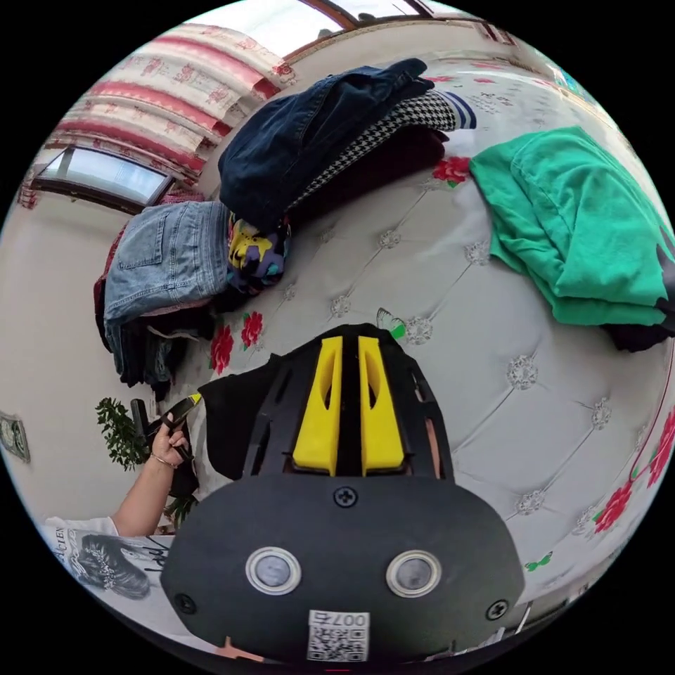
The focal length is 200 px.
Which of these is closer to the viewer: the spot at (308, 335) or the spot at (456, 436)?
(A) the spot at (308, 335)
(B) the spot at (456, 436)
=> (B) the spot at (456, 436)
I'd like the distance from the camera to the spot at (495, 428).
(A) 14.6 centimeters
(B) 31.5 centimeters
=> (A) 14.6 centimeters
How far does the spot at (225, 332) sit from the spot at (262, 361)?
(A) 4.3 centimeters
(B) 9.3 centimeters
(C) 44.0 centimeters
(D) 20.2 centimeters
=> (D) 20.2 centimeters
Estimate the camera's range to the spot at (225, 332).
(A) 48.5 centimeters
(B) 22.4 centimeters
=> (A) 48.5 centimeters
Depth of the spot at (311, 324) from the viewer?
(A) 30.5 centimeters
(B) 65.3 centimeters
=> (A) 30.5 centimeters
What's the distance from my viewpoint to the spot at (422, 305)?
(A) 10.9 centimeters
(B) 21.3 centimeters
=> (B) 21.3 centimeters
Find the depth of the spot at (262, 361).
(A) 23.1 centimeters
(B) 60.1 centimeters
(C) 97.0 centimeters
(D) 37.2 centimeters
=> (D) 37.2 centimeters
